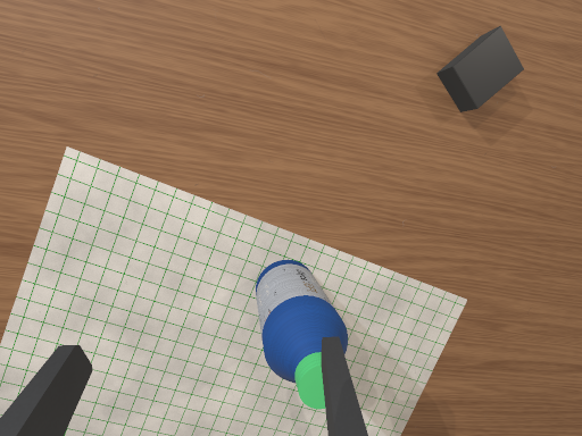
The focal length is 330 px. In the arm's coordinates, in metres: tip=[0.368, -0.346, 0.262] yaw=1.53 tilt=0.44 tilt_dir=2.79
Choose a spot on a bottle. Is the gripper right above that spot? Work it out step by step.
Bottle: pixel (297, 326)
Where the gripper would land: (224, 229)
Error right in the image ≈ 0.050 m
Error up in the image ≈ -0.045 m
Image right, in the arm's axes = (cos(yaw), sin(yaw)) = (cos(1.53), sin(1.53)) = (0.041, 0.999)
Image up, in the arm's axes = (-sin(yaw), cos(yaw)) = (-0.999, 0.041)
Move = error right * image right + error up * image up = 0.050 * (0.041, 0.999) + (-0.045) * (-0.999, 0.041) = (0.047, 0.048) m
New position = tip + move = (0.368, -0.346) + (0.047, 0.048) = (0.415, -0.298) m
Length of the move = sqrt(0.047^2 + 0.048^2) = 0.067 m
Lined up (within 0.02 m)? 0.067 >= 0.02, so no
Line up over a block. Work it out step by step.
Block: pixel (481, 70)
Where the gripper would land: (224, 229)
Error right in the image ≈ 0.251 m
Error up in the image ≈ 0.146 m
Image right, in the arm's axes = (cos(yaw), sin(yaw)) = (cos(1.53), sin(1.53)) = (0.041, 0.999)
Image up, in the arm's axes = (-sin(yaw), cos(yaw)) = (-0.999, 0.041)
Move = error right * image right + error up * image up = 0.251 * (0.041, 0.999) + 0.146 * (-0.999, 0.041) = (-0.136, 0.257) m
New position = tip + move = (0.368, -0.346) + (-0.136, 0.257) = (0.232, -0.089) m
Length of the move = sqrt((-0.136)^2 + 0.257^2) = 0.291 m
Lined up before the move (within 0.02 m)? 0.291 >= 0.02, so no
